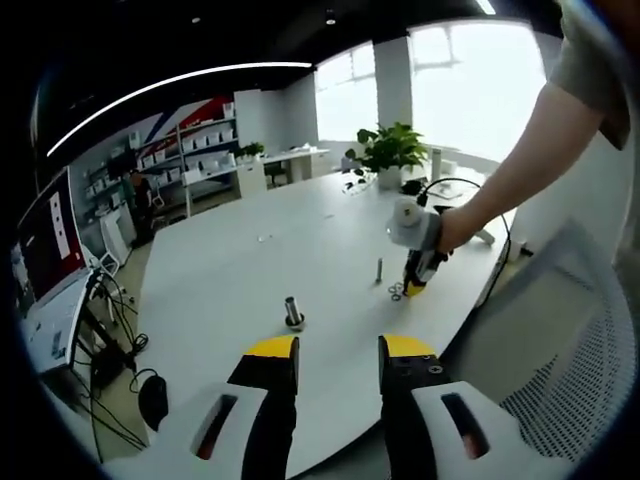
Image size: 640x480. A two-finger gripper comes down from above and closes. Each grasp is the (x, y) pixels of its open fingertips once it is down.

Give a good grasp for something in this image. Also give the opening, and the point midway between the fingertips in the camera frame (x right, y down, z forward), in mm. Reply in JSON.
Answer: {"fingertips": [[281, 313], [305, 313]], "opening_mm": 43, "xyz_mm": [-73, 117, 336]}

